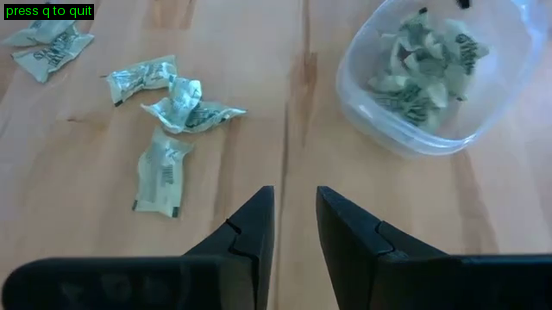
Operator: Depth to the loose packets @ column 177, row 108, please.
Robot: 19.4cm.
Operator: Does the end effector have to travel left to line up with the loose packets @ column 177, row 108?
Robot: Yes.
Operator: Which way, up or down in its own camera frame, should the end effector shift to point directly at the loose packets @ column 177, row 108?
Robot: Up.
